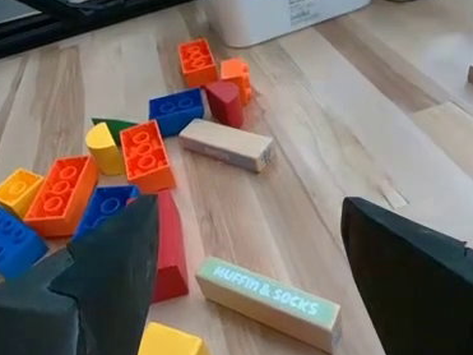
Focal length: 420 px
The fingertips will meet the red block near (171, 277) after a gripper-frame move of 3 cm left, 9 cm down and 9 cm forward.
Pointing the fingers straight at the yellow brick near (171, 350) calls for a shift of 3 cm left and 10 cm down.
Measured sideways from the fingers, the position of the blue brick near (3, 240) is 15 cm left.
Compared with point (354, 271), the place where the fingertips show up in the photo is higher.
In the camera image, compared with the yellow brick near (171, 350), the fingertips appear higher.
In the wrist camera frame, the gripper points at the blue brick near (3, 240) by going down.
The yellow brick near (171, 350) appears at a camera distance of 19 cm.
